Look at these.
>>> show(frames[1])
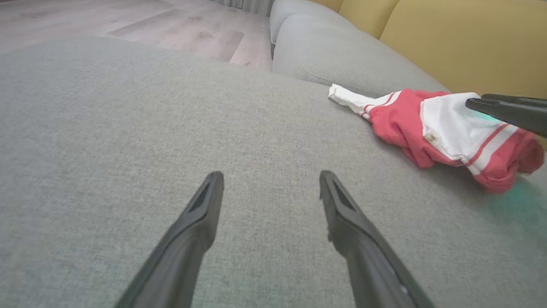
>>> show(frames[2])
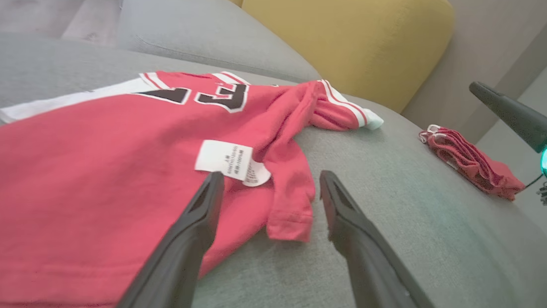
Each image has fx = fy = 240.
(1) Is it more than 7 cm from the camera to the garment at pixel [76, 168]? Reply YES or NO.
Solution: YES
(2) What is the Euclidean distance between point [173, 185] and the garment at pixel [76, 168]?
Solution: About 5.0 cm
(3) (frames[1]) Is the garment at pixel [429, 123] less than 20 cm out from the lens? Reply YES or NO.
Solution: NO
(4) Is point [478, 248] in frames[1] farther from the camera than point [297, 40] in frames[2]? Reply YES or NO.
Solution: NO
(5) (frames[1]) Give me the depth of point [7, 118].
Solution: About 17.9 cm
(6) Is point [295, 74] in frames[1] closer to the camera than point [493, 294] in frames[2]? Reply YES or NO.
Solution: NO
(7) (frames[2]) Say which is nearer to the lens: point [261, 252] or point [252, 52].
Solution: Point [261, 252]
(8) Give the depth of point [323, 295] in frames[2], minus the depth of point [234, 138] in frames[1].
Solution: -6.9 cm
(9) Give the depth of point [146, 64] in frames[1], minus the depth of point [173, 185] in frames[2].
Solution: 15.9 cm
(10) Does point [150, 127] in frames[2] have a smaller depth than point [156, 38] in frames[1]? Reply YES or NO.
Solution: YES
